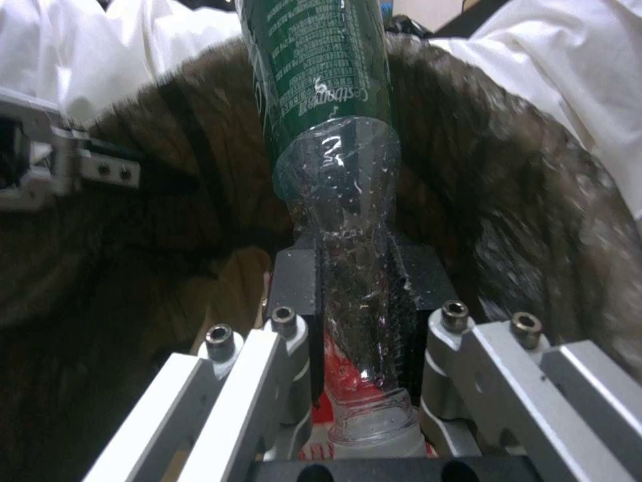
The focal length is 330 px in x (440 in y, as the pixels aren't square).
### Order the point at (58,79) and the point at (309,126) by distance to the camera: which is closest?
the point at (309,126)

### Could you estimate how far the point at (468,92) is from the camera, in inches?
7.7 inches

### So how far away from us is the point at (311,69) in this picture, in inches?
4.5 inches

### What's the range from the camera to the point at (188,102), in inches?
8.0 inches

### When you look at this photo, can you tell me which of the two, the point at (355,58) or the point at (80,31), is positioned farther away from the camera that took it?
the point at (80,31)

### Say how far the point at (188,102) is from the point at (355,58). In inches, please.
5.2 inches

